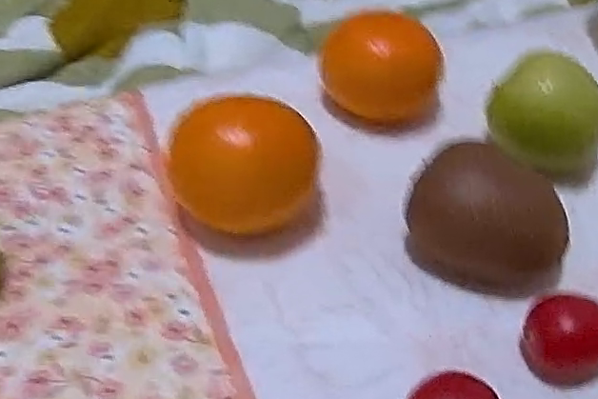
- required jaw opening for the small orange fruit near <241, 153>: 5.5 centimetres.
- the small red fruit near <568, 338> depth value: 23.1 centimetres.
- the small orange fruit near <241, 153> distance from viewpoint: 24.9 centimetres.
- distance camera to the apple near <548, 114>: 28.6 centimetres.
